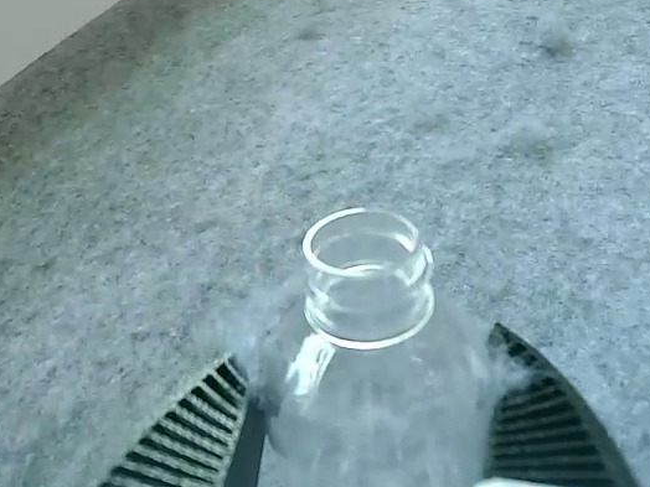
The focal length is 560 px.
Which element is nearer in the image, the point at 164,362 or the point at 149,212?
the point at 164,362

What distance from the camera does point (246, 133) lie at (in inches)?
13.13

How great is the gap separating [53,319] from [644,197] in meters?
0.275

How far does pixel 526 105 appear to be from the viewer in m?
0.299

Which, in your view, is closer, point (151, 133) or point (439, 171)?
point (439, 171)

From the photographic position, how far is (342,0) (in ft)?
1.366

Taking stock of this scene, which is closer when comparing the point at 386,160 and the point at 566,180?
the point at 566,180

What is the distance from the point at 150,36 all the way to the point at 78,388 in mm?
305

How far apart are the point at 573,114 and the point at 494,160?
50 millimetres

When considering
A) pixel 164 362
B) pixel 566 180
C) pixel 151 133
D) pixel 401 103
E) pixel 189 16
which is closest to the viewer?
pixel 164 362

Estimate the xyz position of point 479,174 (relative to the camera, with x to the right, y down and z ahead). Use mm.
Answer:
(74, -33, 274)

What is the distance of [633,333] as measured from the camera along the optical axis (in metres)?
0.206

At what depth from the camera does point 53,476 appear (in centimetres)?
21.4

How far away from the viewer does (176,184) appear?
1.035 ft

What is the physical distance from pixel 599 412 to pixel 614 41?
224 mm

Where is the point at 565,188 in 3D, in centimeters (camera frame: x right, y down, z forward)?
(10.8, -2.5, 25.7)

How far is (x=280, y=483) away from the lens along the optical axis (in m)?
0.195

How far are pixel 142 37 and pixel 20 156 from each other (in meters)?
0.141

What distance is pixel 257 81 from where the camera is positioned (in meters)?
0.369

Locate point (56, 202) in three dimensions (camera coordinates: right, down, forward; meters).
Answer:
(-0.158, -0.024, 0.327)

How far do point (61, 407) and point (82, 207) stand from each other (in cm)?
12.7

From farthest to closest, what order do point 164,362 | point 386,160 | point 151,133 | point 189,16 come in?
point 189,16, point 151,133, point 386,160, point 164,362

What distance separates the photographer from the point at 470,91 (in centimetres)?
31.7
